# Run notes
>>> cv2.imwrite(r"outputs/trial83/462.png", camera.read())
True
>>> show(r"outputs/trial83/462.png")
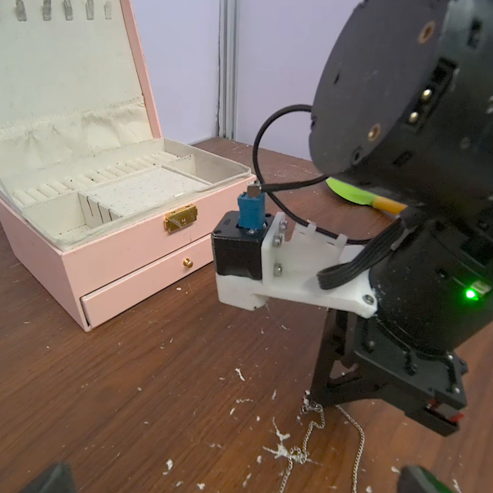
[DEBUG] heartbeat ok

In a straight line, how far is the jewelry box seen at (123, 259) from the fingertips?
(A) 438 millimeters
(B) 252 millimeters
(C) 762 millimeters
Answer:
(B)
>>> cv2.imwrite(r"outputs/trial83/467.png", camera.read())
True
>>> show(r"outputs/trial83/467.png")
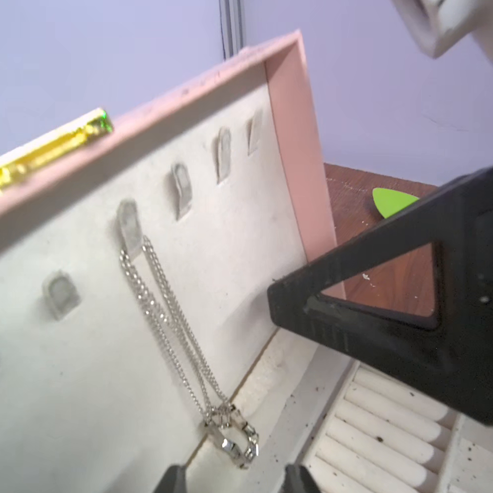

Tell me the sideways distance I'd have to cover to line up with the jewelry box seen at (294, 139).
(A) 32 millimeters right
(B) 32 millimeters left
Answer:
(A)
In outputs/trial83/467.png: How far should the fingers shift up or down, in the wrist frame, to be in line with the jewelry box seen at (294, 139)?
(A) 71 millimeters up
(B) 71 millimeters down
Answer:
(A)
